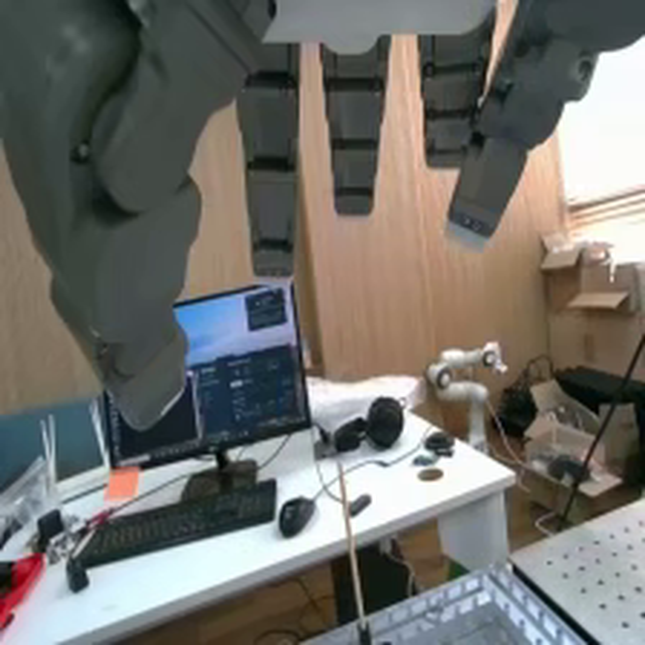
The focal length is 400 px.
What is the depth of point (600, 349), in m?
2.875
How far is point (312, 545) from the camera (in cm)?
77.7
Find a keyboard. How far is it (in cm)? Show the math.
Position in the image: (177, 525)
Edge pixels: (85, 547), (275, 500)
Size in pixels = √((275 - 85)² + (547 - 500)²) = 196 px
Real size ≈ 43.9 cm
Depth = focal length · real size / size in pixels = 400 · 43.9 / 196 = 89.6 cm
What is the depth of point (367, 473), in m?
1.011
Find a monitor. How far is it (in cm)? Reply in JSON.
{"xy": [246, 370], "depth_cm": 111.2}
